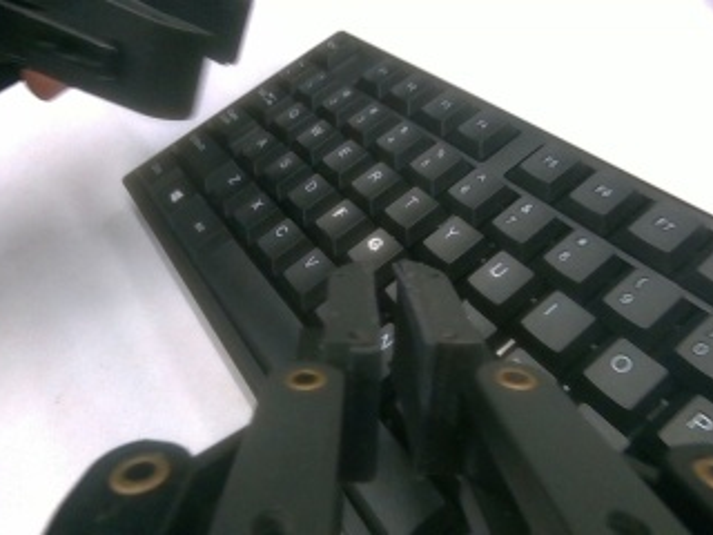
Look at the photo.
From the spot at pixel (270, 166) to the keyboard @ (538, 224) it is 10.0 cm.
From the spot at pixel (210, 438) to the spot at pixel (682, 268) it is 14.1 cm.
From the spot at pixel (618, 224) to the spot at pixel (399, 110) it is 9.2 cm.
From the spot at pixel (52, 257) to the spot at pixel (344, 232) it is 14.5 cm.
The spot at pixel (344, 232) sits 15.7 cm from the camera.
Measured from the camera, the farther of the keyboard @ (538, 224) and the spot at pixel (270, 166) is the spot at pixel (270, 166).
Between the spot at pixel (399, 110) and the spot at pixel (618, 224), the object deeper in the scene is the spot at pixel (399, 110).
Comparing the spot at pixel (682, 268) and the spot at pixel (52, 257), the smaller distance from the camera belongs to the spot at pixel (682, 268).
